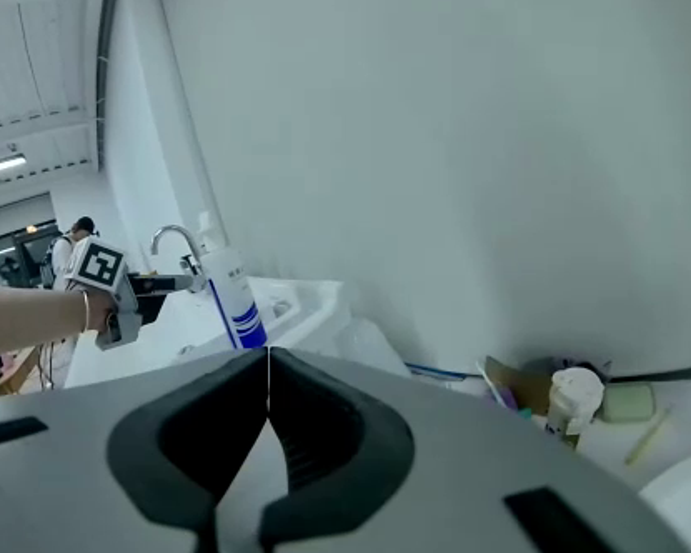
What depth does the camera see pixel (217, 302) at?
It's 347 millimetres away.
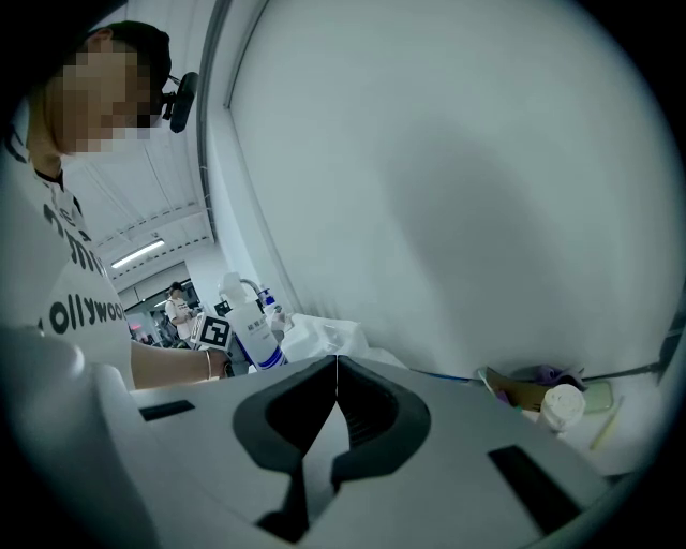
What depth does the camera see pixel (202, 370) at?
It's 233 millimetres away.
